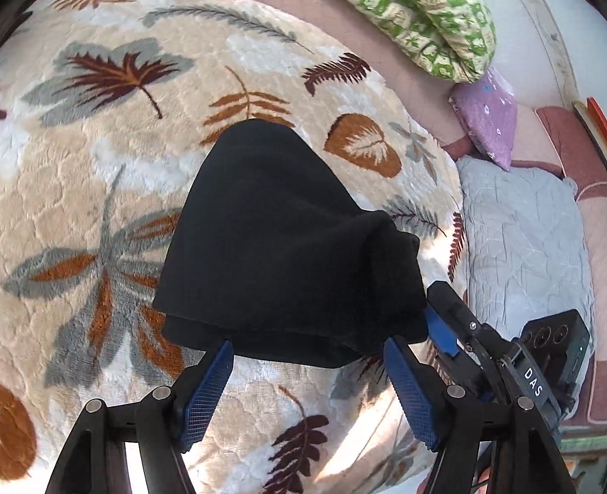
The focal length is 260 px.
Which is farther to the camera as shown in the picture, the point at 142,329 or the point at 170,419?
the point at 142,329

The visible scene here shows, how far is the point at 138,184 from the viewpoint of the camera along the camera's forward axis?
0.156 metres

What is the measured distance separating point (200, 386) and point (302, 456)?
17.1cm

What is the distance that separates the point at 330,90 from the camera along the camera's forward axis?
1.067ft

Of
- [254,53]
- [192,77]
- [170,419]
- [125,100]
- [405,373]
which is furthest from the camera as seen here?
[254,53]

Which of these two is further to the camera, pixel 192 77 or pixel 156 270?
pixel 192 77

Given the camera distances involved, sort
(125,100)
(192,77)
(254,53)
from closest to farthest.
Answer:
(125,100) < (192,77) < (254,53)

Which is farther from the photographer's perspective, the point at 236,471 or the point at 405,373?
the point at 236,471

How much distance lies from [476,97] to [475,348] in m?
0.568

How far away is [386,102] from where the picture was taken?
437 millimetres

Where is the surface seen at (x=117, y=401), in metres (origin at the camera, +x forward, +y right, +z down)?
(0.109, -0.115, 0.090)

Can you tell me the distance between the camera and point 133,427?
0.056 m

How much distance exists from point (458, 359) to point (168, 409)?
0.235 metres

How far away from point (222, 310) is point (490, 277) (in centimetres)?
52.6

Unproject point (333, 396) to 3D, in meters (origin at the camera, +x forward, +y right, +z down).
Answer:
(0.213, 0.027, 0.136)

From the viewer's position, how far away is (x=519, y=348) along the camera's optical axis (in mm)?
115

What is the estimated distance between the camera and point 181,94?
18.8 cm

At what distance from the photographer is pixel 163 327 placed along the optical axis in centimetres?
14.2

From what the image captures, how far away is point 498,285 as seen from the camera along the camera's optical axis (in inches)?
16.61

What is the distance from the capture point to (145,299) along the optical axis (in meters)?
0.144

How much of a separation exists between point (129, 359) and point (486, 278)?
58.3 cm

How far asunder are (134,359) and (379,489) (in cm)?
33.9

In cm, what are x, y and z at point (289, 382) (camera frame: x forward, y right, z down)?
(19.1, -1.2, 10.7)
